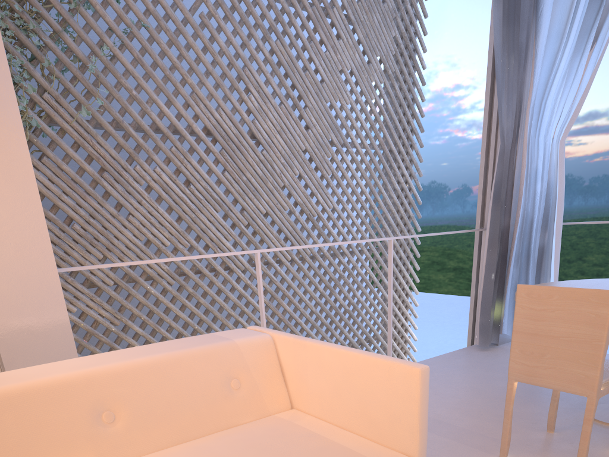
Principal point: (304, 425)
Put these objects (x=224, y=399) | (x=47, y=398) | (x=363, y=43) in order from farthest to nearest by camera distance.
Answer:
(x=363, y=43)
(x=224, y=399)
(x=47, y=398)

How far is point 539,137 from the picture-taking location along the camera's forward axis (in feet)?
5.99

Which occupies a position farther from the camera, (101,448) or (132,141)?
(132,141)

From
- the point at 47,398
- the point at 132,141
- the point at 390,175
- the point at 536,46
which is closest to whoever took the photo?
the point at 47,398

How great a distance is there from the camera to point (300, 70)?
318 centimetres

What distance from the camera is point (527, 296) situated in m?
1.02

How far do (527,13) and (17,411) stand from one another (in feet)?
6.77

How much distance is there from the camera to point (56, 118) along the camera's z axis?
7.62 feet

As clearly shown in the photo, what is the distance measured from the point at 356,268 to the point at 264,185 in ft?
3.57

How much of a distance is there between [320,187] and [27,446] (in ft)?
11.0

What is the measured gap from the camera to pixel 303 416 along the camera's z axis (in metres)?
0.95

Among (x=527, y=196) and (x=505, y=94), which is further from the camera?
(x=527, y=196)

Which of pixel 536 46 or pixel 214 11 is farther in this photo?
pixel 214 11

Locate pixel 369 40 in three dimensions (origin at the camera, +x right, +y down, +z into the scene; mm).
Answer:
(463, -2765, 3515)

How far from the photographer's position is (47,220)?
2.40 metres

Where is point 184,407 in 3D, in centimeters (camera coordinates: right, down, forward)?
(-22, -3, 88)

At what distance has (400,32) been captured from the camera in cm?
382

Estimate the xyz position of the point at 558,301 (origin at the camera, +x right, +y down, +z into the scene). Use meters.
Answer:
(0.51, -0.25, 0.98)

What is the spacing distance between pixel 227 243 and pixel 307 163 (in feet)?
2.88

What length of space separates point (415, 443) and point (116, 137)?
8.48 feet

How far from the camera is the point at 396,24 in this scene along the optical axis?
3782mm

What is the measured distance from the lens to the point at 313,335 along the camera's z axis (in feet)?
12.6

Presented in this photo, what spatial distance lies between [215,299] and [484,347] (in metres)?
1.79
